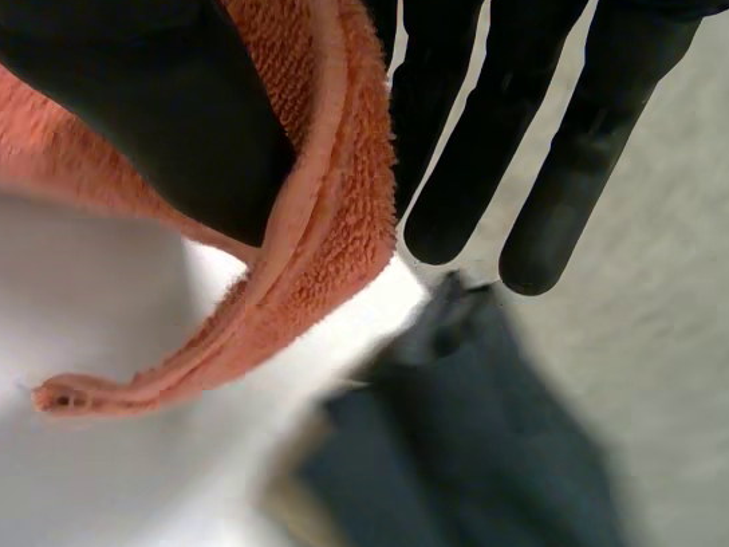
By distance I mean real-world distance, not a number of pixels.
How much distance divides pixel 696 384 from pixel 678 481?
0.140m

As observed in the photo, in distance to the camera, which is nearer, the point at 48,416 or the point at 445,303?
the point at 48,416

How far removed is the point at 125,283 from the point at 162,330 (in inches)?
1.47

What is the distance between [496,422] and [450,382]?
1.15 inches

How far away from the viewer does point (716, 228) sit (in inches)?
22.47

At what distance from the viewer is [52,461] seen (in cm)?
24.3

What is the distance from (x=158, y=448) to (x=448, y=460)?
156 millimetres

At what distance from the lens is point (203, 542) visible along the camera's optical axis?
0.274m

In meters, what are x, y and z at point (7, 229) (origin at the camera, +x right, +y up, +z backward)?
(-0.196, 0.024, -0.290)

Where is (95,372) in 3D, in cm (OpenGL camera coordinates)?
(-14.4, -5.3, -28.3)

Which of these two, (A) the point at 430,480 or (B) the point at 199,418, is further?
(B) the point at 199,418

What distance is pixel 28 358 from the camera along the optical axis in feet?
0.854

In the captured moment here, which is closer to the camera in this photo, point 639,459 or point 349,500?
point 349,500

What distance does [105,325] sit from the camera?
303 mm

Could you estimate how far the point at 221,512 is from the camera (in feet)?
0.961

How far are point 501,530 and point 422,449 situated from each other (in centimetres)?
5.2

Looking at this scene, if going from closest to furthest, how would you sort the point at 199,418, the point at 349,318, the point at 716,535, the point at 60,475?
the point at 60,475 → the point at 199,418 → the point at 349,318 → the point at 716,535

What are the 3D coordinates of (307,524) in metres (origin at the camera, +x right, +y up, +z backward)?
(-0.032, -0.139, -0.291)

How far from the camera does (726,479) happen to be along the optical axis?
25.31 inches

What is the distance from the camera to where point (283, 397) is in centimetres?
38.0

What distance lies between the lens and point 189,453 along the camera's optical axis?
0.978 feet

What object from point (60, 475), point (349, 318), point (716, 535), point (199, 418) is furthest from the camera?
point (716, 535)

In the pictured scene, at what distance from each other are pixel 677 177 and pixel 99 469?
1.971 ft
